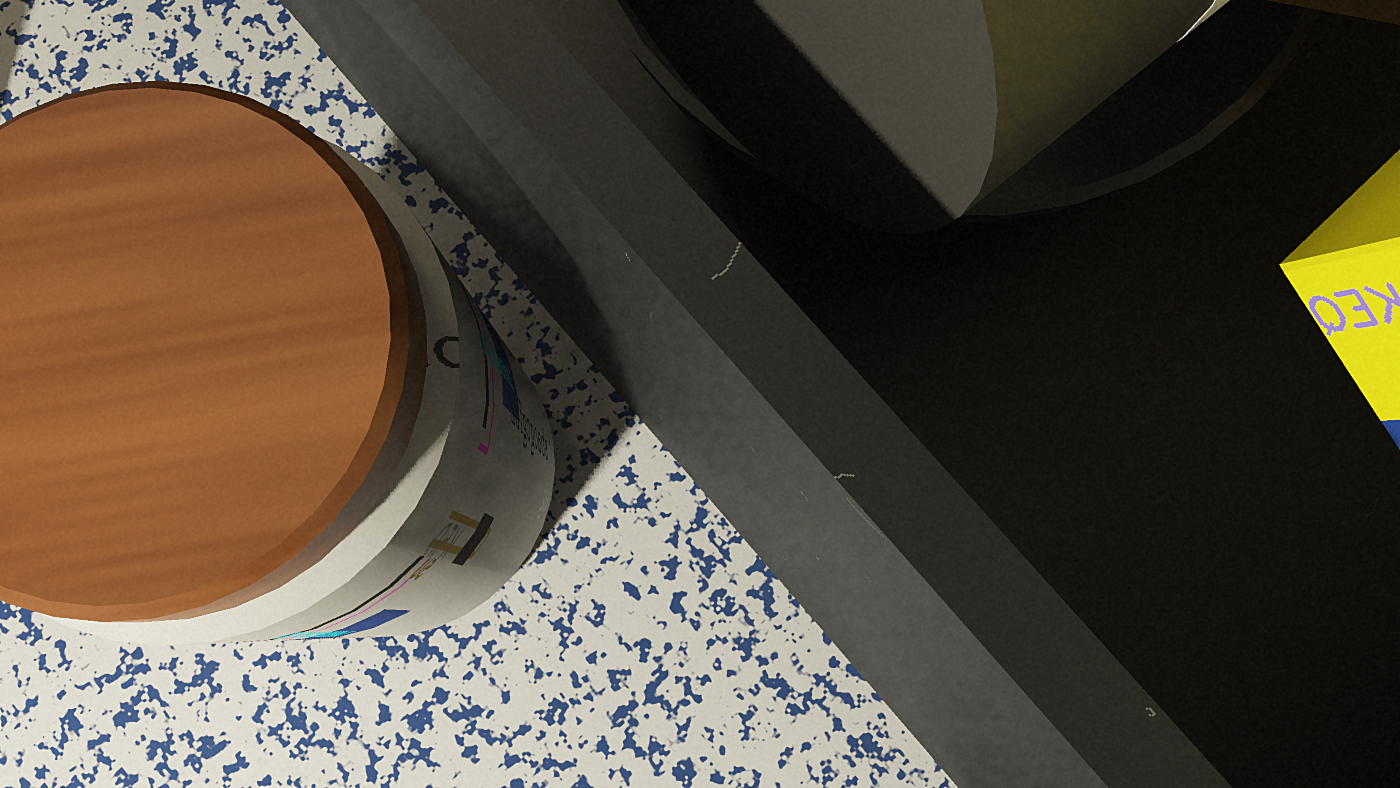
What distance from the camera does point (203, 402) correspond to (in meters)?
0.160

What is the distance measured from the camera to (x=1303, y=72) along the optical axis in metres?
0.319

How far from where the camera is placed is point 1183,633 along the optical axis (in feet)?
0.962

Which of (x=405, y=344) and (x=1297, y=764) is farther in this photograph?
(x=1297, y=764)

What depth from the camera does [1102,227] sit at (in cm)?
31.2

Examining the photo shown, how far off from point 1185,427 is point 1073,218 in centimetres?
5.9

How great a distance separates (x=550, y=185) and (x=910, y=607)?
0.069m

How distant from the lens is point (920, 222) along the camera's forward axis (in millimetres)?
160

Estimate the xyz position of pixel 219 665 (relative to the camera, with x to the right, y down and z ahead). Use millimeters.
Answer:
(-115, 65, 295)

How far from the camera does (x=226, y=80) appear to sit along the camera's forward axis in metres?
0.323

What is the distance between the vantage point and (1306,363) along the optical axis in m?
0.305

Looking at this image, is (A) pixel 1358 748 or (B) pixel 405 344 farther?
(A) pixel 1358 748

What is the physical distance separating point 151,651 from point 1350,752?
0.285m

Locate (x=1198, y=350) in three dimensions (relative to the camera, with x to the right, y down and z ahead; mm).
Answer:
(124, -11, 306)

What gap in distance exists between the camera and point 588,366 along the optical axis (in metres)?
0.309

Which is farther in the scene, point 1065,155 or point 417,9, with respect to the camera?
point 1065,155

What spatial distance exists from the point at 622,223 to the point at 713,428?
61 mm
